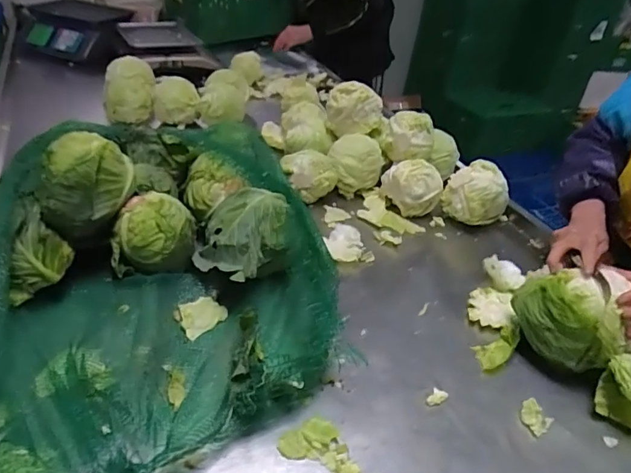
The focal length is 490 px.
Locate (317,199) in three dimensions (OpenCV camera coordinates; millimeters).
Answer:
(4, -81, 1056)

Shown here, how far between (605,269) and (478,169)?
0.353 meters

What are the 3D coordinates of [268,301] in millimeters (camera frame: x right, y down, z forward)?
(-78, 108, 799)

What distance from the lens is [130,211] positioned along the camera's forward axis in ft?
2.595

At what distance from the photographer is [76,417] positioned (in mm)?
612

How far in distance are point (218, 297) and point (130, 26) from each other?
132.6cm

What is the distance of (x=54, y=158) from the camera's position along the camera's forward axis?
0.750m

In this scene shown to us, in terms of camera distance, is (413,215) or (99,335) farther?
(413,215)

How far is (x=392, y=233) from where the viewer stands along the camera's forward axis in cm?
99.1

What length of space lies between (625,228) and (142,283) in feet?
2.780

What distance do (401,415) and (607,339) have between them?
29.4 centimetres

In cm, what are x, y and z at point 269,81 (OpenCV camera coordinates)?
(-14.9, -50.6, 158.3)

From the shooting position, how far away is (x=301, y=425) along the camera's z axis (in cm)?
64.0

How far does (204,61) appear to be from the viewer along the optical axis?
1.582m

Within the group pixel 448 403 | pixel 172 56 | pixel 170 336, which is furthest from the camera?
pixel 172 56

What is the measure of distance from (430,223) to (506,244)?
0.524 feet

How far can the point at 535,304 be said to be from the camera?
2.368ft

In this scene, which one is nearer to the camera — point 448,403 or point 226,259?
point 448,403

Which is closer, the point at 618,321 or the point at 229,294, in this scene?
the point at 618,321

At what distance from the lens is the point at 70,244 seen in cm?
78.7

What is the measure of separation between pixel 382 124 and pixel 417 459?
73.8 centimetres

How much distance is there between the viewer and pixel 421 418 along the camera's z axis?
67.3cm

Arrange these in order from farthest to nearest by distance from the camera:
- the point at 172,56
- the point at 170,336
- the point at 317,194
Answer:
the point at 172,56 → the point at 317,194 → the point at 170,336
